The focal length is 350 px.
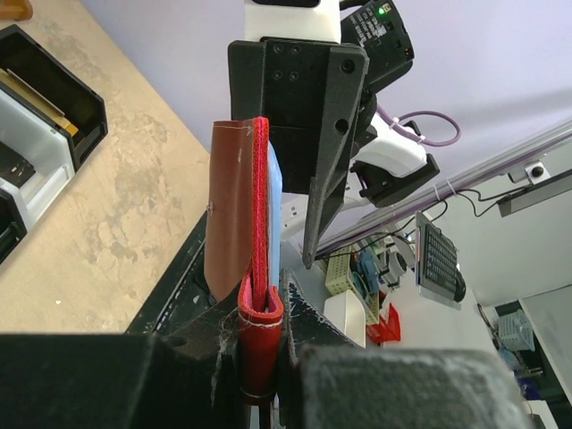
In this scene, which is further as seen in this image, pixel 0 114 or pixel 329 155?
pixel 0 114

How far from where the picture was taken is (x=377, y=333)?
3122 millimetres

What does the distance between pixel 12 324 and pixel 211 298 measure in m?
0.316

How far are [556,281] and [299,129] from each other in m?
3.300

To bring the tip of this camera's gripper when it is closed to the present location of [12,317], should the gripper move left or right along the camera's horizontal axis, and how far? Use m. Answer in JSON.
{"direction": "left", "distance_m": 0.316}

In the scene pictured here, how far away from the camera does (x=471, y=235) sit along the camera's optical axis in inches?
101.96

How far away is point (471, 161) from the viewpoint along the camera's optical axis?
0.831m

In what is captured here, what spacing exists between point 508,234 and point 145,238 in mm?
2674

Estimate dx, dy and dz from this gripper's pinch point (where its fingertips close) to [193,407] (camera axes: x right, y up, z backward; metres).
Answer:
(-0.005, -0.001, 0.101)

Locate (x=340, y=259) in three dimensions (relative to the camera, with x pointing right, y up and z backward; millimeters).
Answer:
(158, -134, -1110)

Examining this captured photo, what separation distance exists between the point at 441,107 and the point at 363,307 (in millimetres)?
582

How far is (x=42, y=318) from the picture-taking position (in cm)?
42.5

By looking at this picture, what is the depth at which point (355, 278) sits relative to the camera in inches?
44.87

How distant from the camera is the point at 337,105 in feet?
0.645

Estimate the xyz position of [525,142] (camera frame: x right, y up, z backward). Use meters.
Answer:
(0.529, 0.169, -0.775)

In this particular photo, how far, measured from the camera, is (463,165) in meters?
0.841

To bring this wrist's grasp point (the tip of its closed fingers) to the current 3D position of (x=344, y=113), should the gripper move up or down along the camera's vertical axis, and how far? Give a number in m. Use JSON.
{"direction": "up", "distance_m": 0.084}

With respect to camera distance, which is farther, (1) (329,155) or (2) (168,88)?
(2) (168,88)

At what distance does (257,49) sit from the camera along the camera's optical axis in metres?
0.193

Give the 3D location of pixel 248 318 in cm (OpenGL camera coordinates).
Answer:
(-1.0, -2.4, -8.4)

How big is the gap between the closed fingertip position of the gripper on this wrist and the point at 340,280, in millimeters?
907

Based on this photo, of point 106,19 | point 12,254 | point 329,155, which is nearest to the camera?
point 329,155

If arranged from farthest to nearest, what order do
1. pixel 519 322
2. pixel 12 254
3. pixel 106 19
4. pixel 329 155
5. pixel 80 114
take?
1. pixel 519 322
2. pixel 106 19
3. pixel 80 114
4. pixel 12 254
5. pixel 329 155

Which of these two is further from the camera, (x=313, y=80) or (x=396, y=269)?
(x=396, y=269)

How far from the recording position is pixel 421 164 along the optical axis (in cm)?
50.3

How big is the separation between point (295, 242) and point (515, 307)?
8.780 ft

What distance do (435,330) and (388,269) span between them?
1.794 metres
